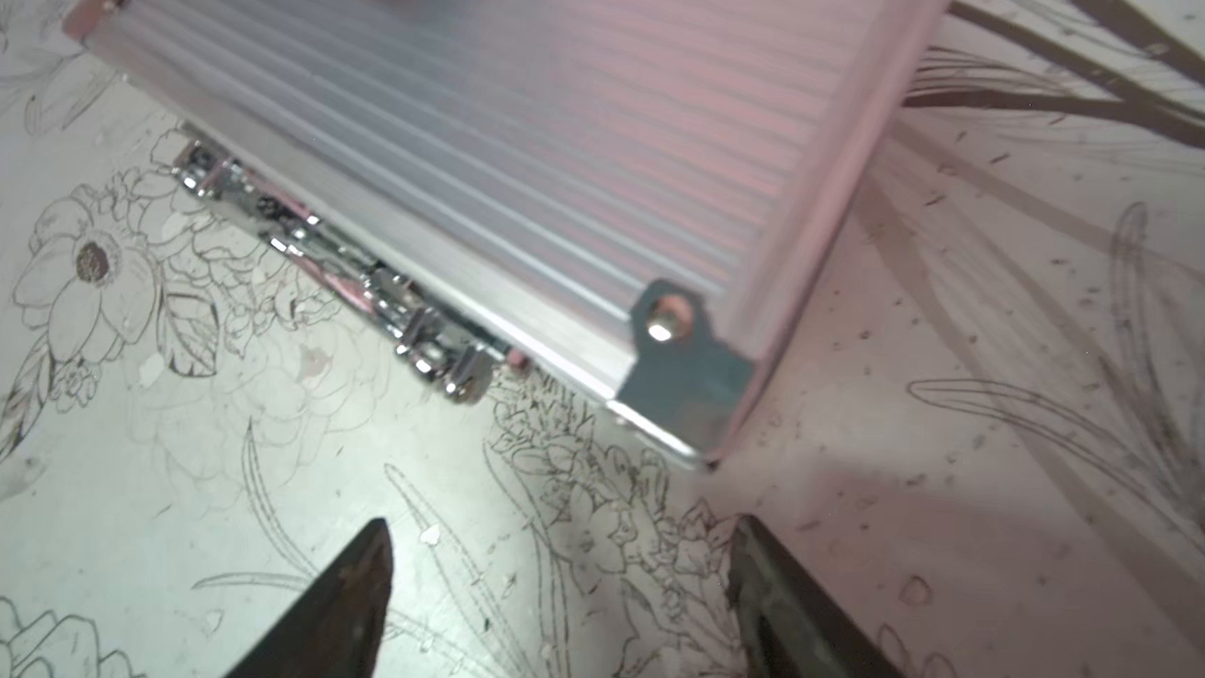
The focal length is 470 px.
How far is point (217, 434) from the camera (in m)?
0.162
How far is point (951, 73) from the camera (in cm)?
13.9
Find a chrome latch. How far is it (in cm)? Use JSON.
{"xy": [452, 353], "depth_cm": 12.8}
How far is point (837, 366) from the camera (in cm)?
12.3
